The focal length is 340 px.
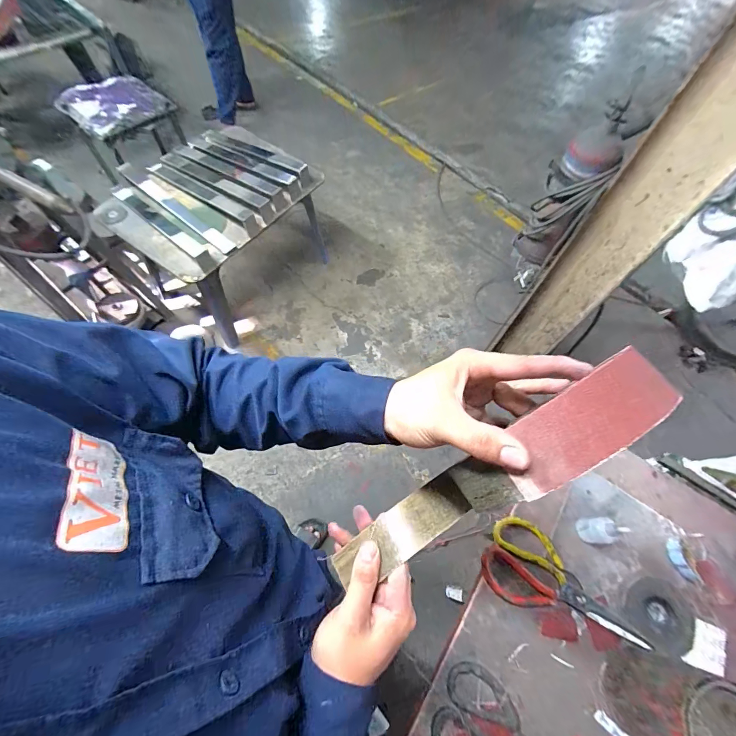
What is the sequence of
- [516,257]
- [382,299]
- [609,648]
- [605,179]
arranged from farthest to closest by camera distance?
[516,257], [382,299], [605,179], [609,648]

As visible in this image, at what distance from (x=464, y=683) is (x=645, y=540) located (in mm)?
339

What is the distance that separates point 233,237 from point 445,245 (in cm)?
132.9

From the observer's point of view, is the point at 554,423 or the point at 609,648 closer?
the point at 554,423

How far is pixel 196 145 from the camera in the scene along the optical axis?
148.4 cm

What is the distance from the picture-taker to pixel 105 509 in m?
0.208

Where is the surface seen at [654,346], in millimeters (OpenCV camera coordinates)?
(1679, -129, 2007)

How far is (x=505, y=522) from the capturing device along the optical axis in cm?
50.6

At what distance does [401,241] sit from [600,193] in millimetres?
1296

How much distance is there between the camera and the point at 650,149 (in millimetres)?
844

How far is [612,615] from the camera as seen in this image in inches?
18.57

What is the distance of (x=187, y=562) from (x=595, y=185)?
3.909 ft

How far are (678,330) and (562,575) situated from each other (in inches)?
87.33

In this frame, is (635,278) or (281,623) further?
(635,278)

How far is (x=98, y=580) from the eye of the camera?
18.4 centimetres

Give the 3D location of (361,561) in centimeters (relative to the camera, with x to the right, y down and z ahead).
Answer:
(-0.6, 16.9, 30.0)

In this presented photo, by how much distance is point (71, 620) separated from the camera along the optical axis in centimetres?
16.6

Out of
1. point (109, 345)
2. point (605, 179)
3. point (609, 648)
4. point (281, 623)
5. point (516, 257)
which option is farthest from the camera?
point (516, 257)

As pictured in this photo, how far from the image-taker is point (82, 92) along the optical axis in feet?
4.950

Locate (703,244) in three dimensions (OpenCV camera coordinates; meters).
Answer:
(0.768, -0.283, 0.785)

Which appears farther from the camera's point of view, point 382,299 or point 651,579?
point 382,299

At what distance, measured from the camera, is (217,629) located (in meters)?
0.235

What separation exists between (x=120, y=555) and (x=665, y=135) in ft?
4.067
